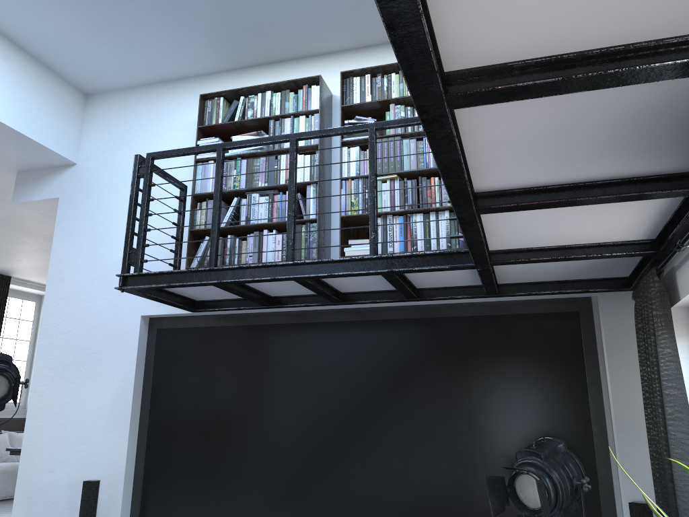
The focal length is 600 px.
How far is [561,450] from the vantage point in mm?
2981

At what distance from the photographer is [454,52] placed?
1423 millimetres

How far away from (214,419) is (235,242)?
1331 mm

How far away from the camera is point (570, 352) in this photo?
152 inches

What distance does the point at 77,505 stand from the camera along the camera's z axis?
14.6 feet

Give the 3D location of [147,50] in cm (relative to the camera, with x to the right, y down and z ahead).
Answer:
(-162, -151, 489)

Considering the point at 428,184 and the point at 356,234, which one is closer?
the point at 428,184

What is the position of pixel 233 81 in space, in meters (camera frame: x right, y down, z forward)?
(-0.96, -1.31, 5.13)

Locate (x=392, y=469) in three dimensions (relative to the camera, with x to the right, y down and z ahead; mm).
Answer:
(321, 1569, 3983)

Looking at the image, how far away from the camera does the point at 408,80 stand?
4.58 feet

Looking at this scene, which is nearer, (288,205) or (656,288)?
(656,288)

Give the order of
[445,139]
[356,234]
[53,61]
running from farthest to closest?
[53,61] → [356,234] → [445,139]

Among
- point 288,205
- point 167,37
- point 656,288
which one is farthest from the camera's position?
point 167,37

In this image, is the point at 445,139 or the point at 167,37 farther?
the point at 167,37

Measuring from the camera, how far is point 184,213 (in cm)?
451

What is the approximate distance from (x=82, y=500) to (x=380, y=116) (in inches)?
138

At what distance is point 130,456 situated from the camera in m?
4.48

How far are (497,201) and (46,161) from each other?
176 inches

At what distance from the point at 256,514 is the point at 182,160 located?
9.30ft

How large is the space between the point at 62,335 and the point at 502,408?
352 cm

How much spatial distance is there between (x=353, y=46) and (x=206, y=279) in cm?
235

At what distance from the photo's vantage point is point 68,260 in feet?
16.7

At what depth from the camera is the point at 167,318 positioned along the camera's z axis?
4.80 metres
